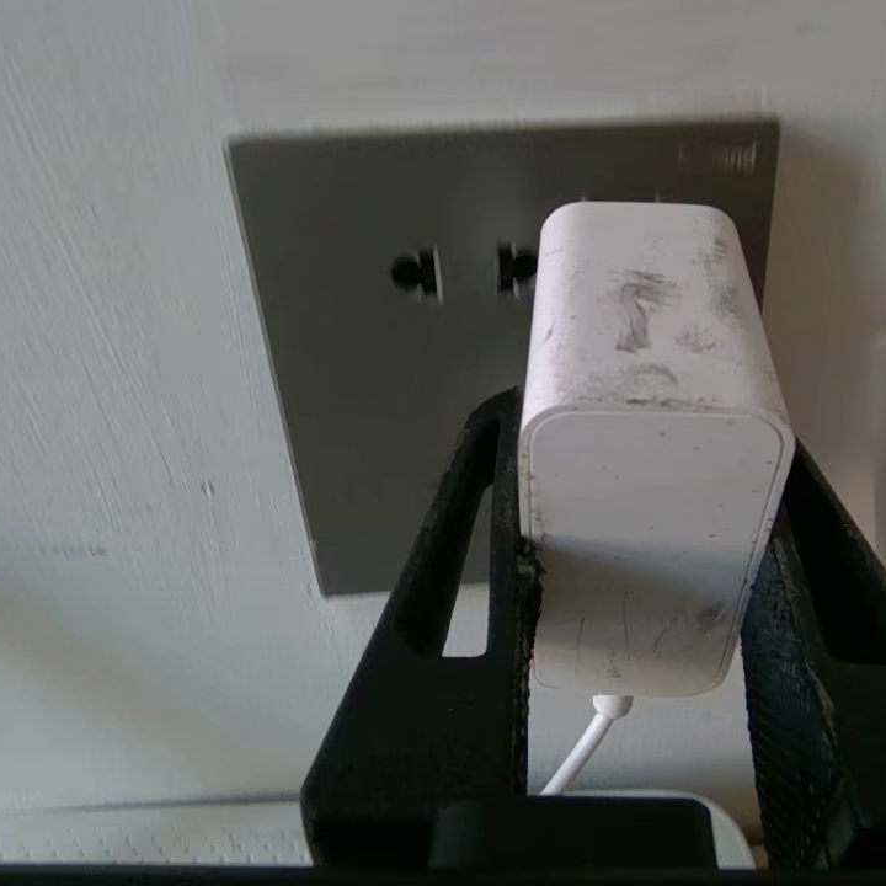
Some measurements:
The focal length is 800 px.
**Question:** Tell me the distance between the camera and the white adapter seen at [656, 444]. (in centimeters) Roughly is fine.
**Answer:** 9 centimeters

**Question:** the white adapter seen at [656, 444] how wide
(in centimeters) Roughly is fine.
**Answer:** 3 centimeters

**Question:** Okay, and how long is the white adapter seen at [656, 444] (centimeters)? Roughly is fine.
**Answer:** 7 centimeters

